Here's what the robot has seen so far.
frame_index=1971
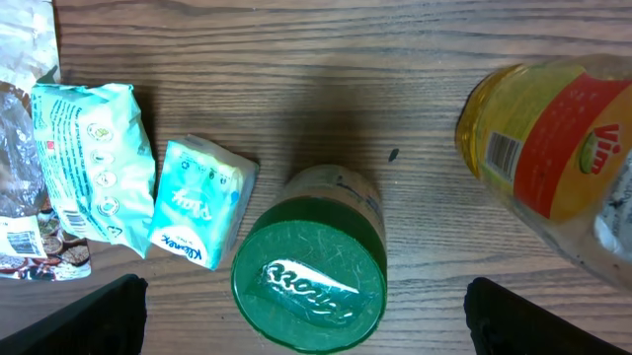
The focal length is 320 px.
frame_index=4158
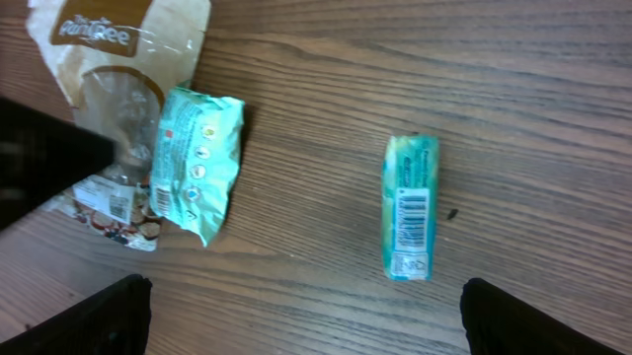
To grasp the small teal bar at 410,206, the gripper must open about 2.7 cm.
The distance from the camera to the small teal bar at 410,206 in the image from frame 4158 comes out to 16.0 cm.
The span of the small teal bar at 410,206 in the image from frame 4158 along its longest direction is 7.4 cm.
